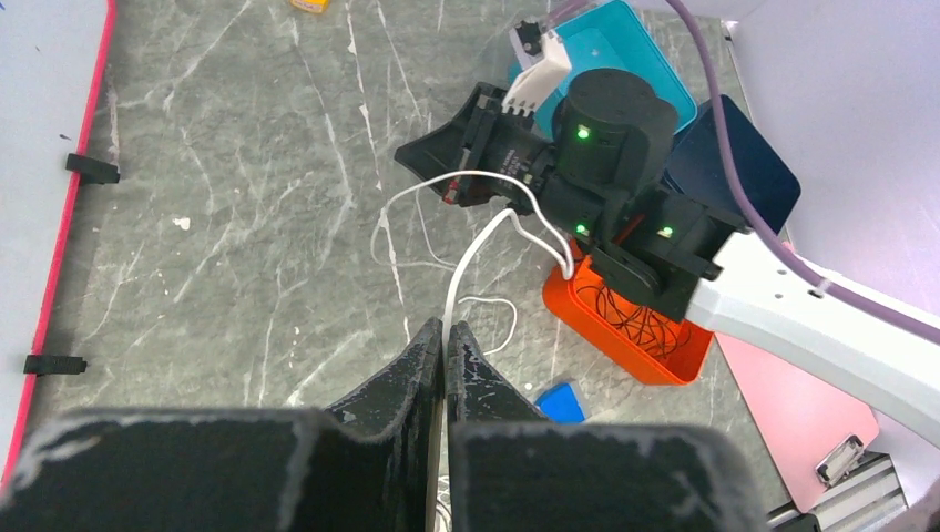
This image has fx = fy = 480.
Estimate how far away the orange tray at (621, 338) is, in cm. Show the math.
Physical span ≈ 19.6 cm
Edges: (549, 279), (699, 371)
Apparent span = √((699 - 549)² + (371 - 279)²) = 176 px
Distance from the camera = focal length · physical span / apparent span = 480 · 19.6 / 176 = 53.5 cm
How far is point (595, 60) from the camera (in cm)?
63.8
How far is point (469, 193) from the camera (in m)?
0.401
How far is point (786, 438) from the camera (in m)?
0.620
